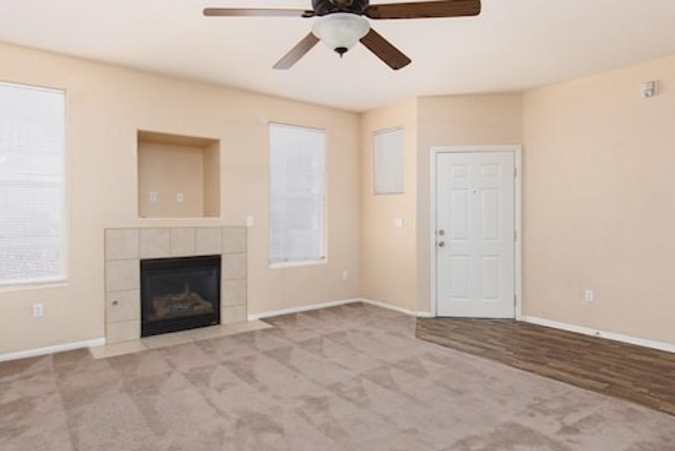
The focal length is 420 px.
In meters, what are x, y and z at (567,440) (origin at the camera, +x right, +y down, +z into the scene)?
(1.31, 1.23, 2.48)

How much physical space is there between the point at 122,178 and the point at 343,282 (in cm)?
325

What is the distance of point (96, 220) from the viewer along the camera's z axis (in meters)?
4.12

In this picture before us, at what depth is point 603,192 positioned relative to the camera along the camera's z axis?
4.56 meters

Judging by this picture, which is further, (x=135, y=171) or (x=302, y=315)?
(x=302, y=315)

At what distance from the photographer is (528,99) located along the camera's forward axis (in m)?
5.19

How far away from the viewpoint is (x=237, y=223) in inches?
201

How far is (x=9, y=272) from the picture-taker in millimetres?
3731

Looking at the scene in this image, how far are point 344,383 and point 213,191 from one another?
294cm

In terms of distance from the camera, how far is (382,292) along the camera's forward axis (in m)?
6.02

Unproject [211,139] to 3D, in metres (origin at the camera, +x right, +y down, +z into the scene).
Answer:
(-1.50, -1.02, 4.91)

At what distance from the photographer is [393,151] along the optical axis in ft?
19.2

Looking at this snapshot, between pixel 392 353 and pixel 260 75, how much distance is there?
3.18 metres

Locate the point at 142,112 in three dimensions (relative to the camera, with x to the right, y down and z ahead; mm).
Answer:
(-2079, -1208, 4371)

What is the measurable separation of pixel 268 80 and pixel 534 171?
3.36 m

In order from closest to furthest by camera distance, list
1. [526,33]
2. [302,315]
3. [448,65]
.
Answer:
[526,33] → [448,65] → [302,315]

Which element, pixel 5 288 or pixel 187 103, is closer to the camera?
pixel 5 288

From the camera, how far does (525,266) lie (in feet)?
17.2

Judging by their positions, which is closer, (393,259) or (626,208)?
(626,208)

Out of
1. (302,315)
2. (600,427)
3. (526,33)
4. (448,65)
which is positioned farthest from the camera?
(302,315)

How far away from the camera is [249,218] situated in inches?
204

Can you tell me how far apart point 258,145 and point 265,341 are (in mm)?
2407

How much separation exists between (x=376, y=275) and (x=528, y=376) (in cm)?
290
